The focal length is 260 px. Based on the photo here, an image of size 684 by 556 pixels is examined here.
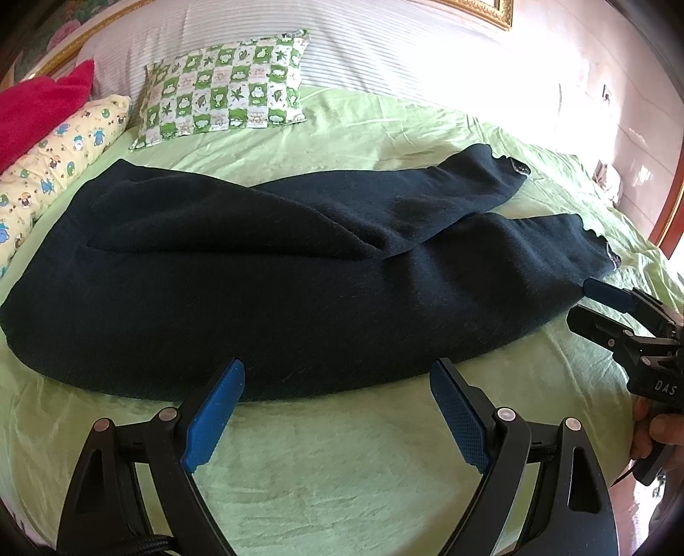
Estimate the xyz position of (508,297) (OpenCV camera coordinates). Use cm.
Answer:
(12.7, 0.8, 16.5)

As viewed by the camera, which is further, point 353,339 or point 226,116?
point 226,116

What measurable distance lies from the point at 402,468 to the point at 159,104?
61.3 cm

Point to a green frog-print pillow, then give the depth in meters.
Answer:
(226, 89), 0.343 meters

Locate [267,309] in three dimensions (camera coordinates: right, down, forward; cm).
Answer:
(-4.1, 1.3, 15.2)

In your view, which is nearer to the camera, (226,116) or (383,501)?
(383,501)

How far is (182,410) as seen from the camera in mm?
70

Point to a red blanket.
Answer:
(38,111)

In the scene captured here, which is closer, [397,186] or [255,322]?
[255,322]

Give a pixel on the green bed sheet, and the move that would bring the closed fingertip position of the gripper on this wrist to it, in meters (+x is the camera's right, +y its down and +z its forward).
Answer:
(342, 461), offset (0.003, 0.048, -0.025)

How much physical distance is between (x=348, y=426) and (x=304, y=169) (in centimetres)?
28.3

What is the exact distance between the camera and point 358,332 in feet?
0.487

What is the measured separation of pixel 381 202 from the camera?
24.1cm

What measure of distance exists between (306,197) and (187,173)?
0.123 meters

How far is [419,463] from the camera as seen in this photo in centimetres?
10.6

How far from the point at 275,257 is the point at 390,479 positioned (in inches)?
6.05

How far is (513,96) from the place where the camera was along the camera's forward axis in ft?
1.541

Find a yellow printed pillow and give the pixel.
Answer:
(59, 158)

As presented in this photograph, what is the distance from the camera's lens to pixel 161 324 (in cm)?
13.4

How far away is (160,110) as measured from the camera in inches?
13.03

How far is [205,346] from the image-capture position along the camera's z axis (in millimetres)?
130
